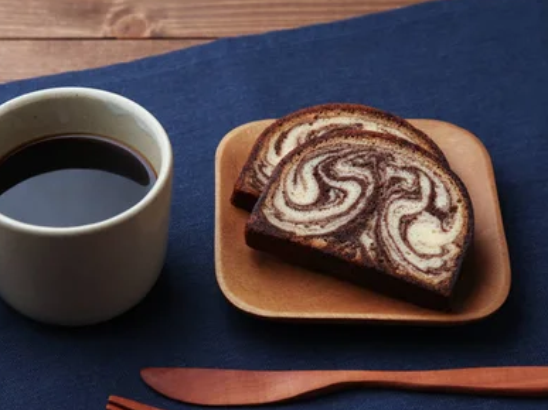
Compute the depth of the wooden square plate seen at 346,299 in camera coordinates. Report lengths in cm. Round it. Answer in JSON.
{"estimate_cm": 69}

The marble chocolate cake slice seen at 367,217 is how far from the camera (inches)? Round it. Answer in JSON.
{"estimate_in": 27}

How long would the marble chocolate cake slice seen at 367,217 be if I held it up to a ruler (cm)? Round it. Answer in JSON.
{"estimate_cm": 10}

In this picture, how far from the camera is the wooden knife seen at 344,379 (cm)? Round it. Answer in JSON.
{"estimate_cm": 67}

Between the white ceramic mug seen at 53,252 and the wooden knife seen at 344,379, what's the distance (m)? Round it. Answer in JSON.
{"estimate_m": 0.14}

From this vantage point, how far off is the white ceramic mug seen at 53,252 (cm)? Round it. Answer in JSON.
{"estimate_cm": 63}

